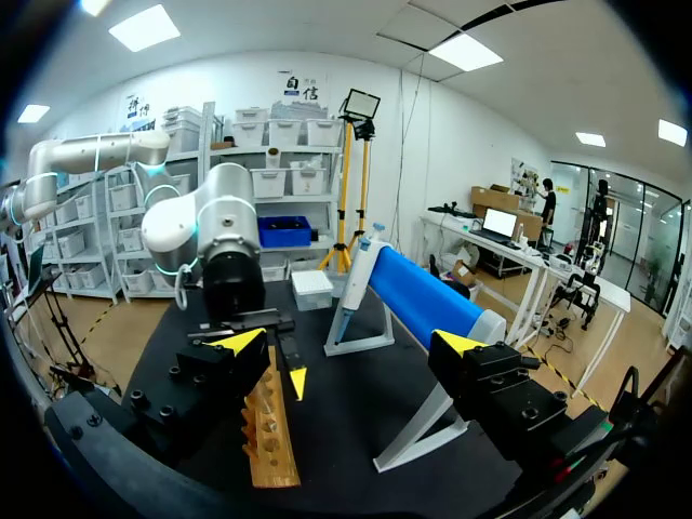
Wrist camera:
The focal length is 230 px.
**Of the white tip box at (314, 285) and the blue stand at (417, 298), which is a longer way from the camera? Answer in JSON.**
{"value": "white tip box"}

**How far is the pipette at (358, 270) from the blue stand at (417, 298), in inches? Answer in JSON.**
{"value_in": 4.8}

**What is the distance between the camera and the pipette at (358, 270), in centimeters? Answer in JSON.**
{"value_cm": 35.0}

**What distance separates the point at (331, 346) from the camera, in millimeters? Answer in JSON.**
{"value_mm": 466}

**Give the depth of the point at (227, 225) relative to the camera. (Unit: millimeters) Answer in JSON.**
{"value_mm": 267}

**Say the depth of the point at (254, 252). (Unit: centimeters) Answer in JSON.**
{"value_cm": 29.3}

